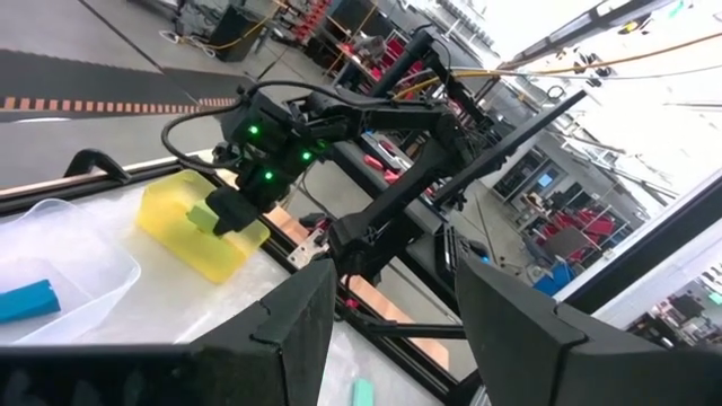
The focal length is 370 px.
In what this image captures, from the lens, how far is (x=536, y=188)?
487.3cm

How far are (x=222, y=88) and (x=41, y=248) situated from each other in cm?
326.0

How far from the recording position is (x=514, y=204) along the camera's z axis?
4998 millimetres

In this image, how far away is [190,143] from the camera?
93.24 inches

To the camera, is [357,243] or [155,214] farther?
[357,243]

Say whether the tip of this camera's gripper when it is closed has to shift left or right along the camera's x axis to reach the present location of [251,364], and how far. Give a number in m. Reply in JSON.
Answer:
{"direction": "left", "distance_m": 0.025}

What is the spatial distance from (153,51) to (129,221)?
10.219 feet

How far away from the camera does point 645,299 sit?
128.41 inches

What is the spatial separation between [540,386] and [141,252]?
58.4 cm

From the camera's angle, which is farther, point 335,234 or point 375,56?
point 375,56

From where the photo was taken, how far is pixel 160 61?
2.952 metres

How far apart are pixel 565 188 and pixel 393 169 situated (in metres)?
4.383

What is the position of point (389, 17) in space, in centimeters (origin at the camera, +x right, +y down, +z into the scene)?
(33.2, -246.2, 473.8)

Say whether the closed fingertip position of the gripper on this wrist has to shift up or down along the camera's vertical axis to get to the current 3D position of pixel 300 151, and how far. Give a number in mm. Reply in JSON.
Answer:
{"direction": "up", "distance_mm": 92}

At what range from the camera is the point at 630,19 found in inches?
87.13

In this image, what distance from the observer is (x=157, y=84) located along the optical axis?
8.728ft

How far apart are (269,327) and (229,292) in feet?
1.843

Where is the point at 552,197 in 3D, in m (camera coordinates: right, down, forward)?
(2.485, -0.111, 4.810)

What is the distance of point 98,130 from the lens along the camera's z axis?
1910mm

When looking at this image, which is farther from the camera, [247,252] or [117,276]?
[247,252]

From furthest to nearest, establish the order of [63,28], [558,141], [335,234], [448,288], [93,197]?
[558,141] > [63,28] > [448,288] > [335,234] > [93,197]

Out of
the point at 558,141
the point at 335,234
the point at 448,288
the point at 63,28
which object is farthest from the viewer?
the point at 558,141

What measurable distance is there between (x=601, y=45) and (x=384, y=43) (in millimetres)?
2487

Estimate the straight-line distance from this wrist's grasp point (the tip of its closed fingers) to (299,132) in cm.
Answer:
38.9

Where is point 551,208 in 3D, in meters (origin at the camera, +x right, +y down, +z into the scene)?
(2.479, 0.023, 4.827)

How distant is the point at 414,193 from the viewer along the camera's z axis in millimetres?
654

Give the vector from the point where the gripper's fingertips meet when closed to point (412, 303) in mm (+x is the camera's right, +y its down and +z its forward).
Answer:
(340, 693, 2555)
